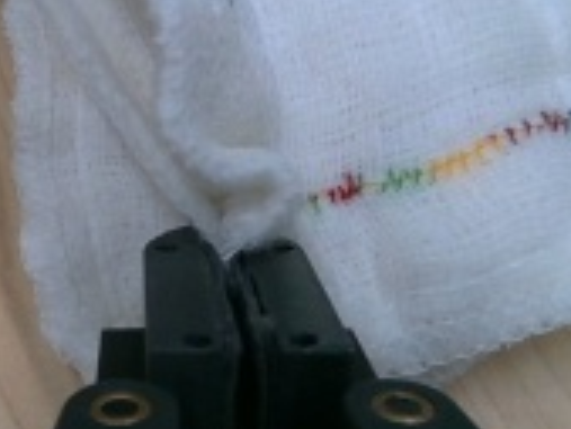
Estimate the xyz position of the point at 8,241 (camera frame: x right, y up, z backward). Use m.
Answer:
(-0.044, -0.004, -0.110)

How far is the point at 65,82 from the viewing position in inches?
4.40

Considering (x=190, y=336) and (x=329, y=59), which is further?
(x=329, y=59)

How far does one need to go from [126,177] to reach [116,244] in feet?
0.035

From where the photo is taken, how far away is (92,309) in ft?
0.314

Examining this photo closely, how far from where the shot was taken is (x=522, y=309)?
0.127 meters

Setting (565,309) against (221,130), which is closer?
(221,130)

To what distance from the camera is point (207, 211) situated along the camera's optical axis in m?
0.101

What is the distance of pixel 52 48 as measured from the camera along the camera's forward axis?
0.114 meters

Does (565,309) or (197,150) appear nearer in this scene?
(197,150)

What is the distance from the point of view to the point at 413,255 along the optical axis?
0.339 feet

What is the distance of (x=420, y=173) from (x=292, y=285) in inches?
1.31

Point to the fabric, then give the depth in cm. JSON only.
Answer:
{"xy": [457, 35], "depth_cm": 13.3}

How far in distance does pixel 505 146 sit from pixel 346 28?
0.037 m

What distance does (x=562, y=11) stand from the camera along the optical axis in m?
0.137

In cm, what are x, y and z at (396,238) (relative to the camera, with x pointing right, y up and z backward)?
(1.5, -0.3, -10.4)

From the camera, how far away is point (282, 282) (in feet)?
0.293

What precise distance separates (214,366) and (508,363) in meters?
0.070
